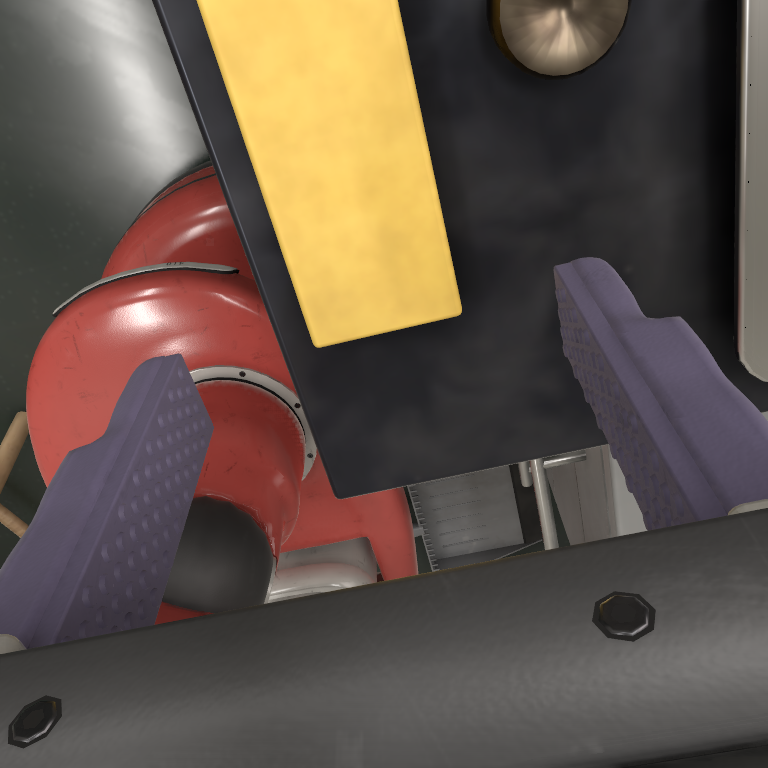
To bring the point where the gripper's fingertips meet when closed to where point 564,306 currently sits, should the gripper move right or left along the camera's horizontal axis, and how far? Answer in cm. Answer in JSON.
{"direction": "right", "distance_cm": 3.7}

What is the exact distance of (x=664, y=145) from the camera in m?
0.22

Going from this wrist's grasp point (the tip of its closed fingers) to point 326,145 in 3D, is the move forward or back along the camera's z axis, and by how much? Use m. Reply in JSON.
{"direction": "forward", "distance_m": 0.052}

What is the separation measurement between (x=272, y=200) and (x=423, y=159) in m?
0.04

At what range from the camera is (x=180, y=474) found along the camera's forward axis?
13.6cm

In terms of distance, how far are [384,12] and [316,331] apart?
0.10m

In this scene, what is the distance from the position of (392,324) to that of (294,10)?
0.09 meters

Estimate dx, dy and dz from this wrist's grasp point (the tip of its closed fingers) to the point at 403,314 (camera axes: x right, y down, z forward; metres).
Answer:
(0.008, -0.015, 0.081)

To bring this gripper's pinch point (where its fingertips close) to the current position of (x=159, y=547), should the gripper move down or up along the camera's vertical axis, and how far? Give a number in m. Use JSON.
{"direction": "down", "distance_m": 0.034}

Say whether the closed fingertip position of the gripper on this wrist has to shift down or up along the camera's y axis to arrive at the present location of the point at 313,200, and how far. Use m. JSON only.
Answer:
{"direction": "up", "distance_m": 0.047}

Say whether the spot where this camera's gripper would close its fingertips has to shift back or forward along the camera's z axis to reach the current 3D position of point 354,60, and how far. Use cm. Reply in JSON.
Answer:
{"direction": "forward", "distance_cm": 4.1}

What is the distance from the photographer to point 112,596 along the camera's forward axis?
0.10 m

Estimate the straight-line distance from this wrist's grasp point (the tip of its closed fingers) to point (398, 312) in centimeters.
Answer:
8.2

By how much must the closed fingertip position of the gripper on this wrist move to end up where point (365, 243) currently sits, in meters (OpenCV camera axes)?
(-0.003, -0.035, 0.068)

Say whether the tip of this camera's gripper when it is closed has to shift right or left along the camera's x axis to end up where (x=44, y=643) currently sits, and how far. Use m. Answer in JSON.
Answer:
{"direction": "left", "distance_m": 0.039}

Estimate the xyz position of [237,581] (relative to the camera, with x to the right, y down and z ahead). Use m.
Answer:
(-0.104, 0.140, 0.519)

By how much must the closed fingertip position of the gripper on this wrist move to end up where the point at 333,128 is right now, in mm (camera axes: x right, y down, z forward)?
(-12, -64, 50)

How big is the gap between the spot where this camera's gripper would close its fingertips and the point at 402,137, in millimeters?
81

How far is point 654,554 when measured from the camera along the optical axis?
2.44 inches

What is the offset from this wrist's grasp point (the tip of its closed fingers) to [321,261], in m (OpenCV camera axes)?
(-0.017, -0.030, 0.071)
